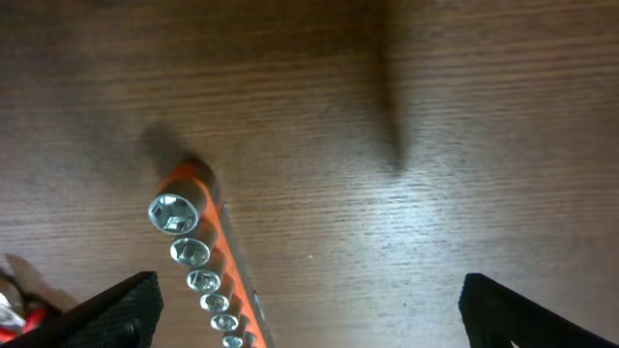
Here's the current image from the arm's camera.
Seen from the camera, the surface at (x=20, y=90) lies at a depth of 10.3 cm.
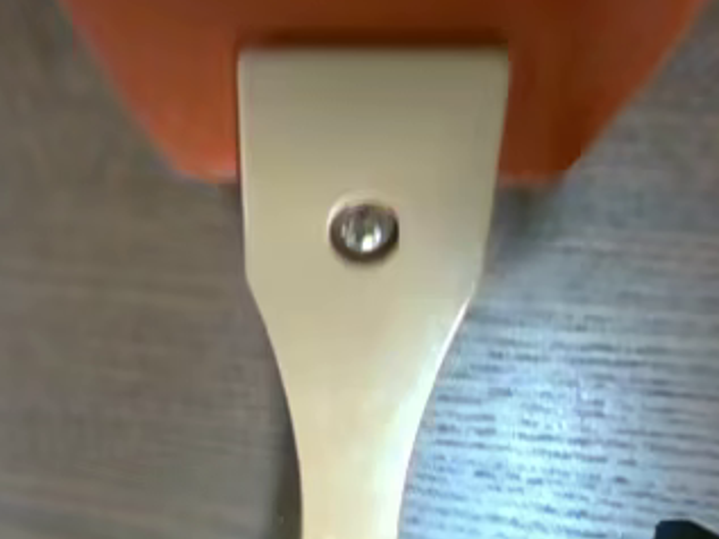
Seen from the camera, the surface at (x=298, y=506) lies at a depth of 14.6 cm.
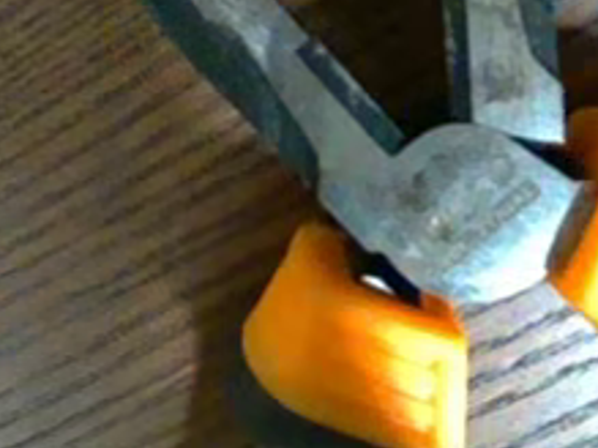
Seen from the camera, the surface at (x=285, y=143) lies at a depth of 7.1 cm.
